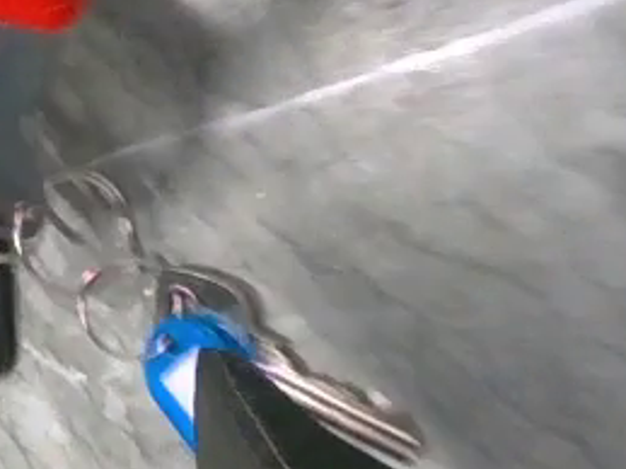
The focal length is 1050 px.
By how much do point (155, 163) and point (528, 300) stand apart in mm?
67

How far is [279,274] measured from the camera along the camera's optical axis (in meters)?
0.175

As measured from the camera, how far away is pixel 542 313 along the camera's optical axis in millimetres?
153

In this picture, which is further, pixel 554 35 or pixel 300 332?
pixel 300 332

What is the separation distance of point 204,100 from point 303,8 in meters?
0.024

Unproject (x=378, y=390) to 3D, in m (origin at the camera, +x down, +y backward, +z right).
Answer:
(0.024, -0.170, 0.009)

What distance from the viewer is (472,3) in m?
0.147

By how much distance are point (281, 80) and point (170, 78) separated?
22 mm

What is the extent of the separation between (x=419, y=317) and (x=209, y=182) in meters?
0.042

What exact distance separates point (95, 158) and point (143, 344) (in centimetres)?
3.6

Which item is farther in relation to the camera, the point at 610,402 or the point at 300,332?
the point at 300,332

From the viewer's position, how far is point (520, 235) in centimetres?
15.2

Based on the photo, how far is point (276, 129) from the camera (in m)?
0.168

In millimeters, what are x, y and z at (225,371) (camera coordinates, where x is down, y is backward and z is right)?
(17, -128, -11)

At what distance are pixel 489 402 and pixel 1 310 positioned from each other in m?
0.102

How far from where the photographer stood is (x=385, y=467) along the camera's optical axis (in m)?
0.099

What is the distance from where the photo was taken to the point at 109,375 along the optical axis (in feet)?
0.663

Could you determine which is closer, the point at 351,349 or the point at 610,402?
the point at 610,402

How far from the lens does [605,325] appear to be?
0.489 feet

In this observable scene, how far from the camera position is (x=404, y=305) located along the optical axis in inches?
6.47

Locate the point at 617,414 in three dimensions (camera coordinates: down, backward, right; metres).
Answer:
(0.024, -0.151, 0.039)
